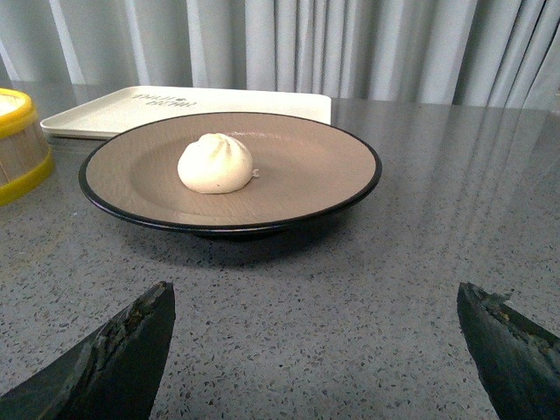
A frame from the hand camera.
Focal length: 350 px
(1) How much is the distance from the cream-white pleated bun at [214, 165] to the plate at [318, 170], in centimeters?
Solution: 9.0
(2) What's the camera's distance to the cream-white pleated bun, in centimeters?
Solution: 25.1
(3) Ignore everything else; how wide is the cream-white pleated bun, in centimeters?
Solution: 5.5
